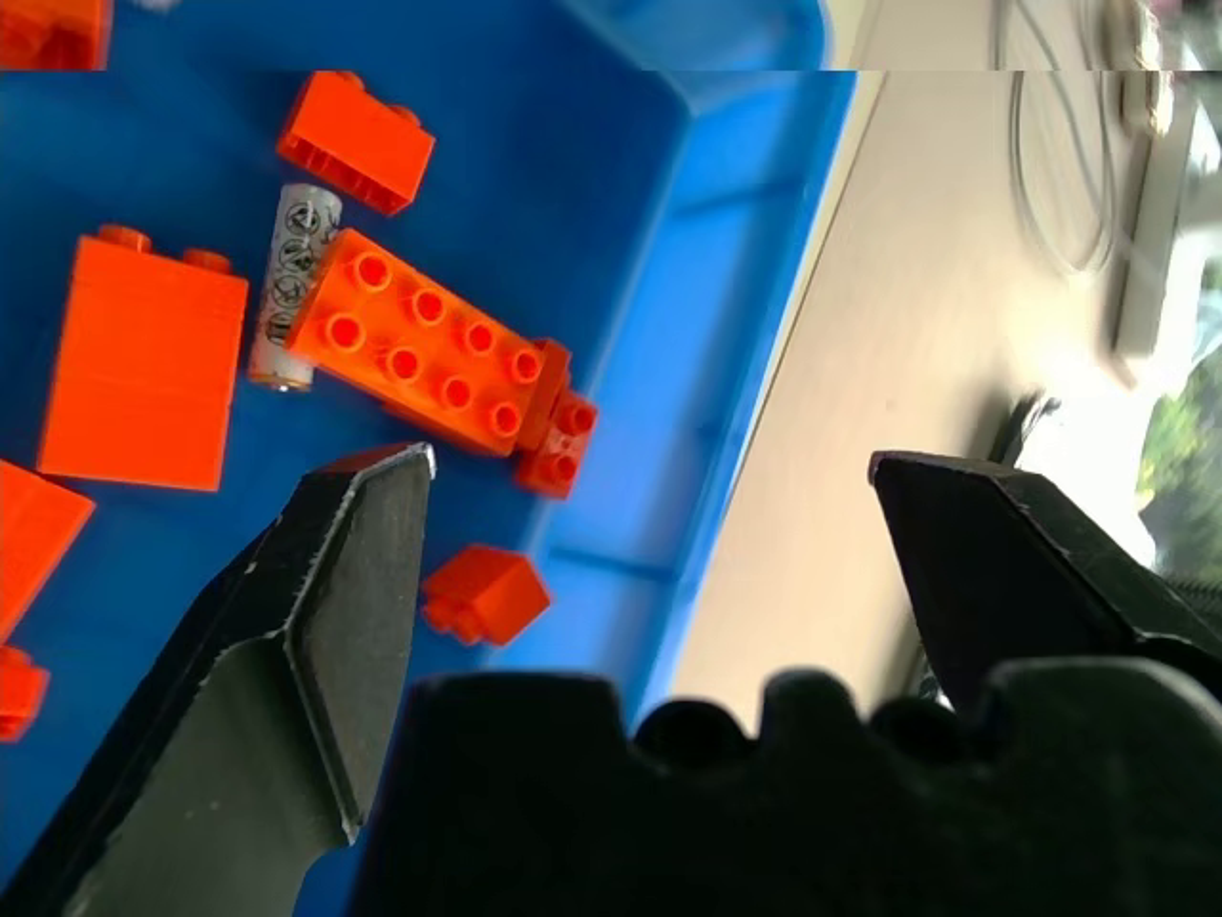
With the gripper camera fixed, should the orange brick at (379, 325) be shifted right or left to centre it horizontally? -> Right
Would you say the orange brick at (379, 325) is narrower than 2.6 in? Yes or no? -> Yes
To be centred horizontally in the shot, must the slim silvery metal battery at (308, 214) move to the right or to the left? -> Right
